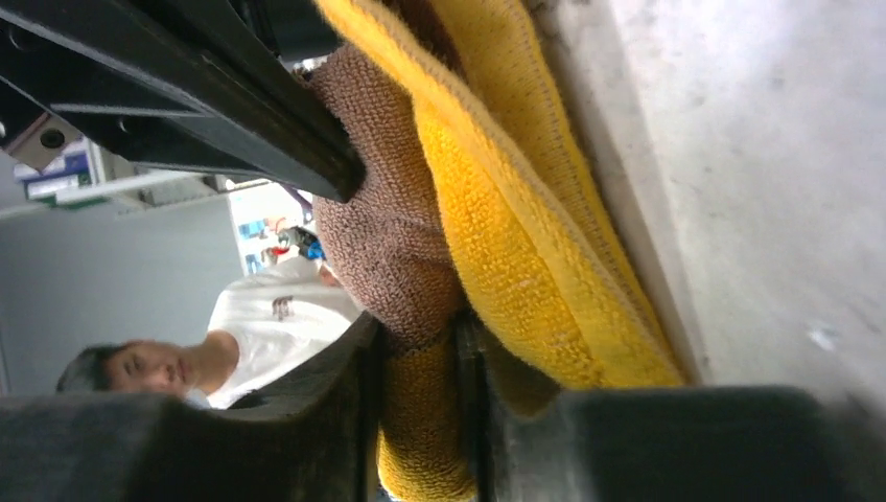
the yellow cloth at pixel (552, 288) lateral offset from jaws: right 3 centimeters
